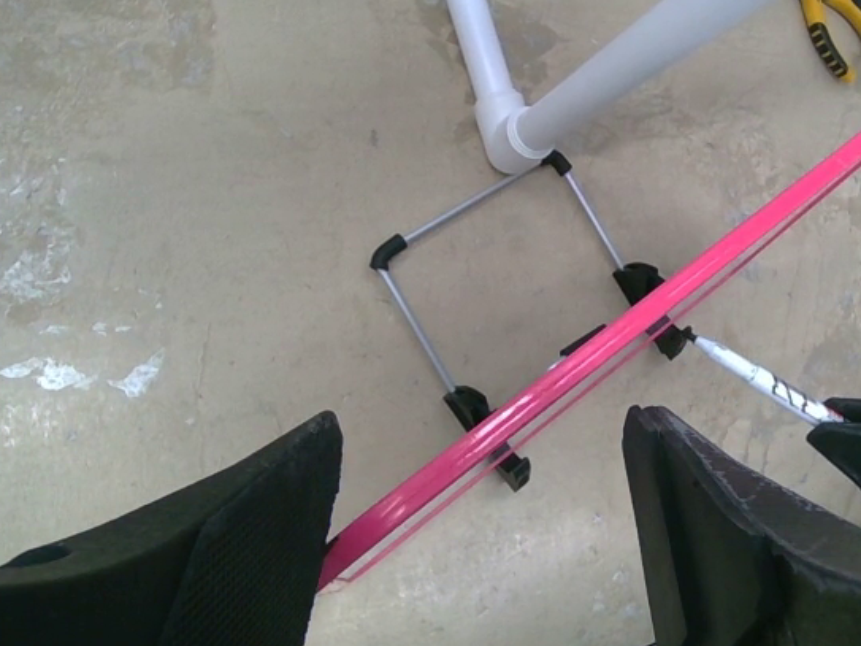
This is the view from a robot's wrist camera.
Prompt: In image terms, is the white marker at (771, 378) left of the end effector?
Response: no

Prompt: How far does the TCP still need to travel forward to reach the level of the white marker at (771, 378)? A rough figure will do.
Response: around 93 mm

